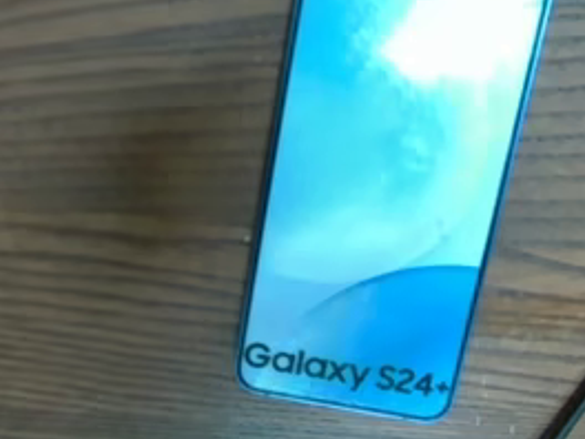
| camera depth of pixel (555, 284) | 0.243 m |
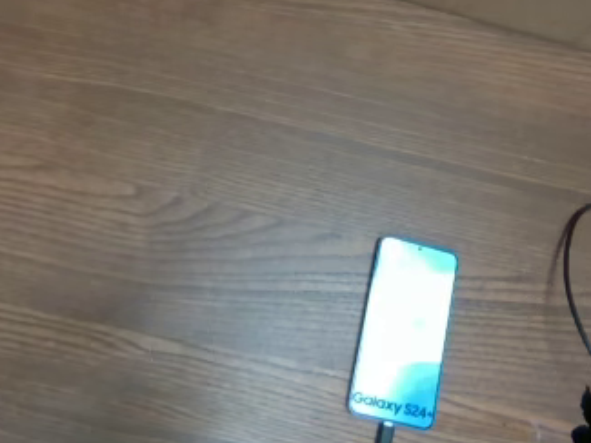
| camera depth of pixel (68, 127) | 0.512 m |
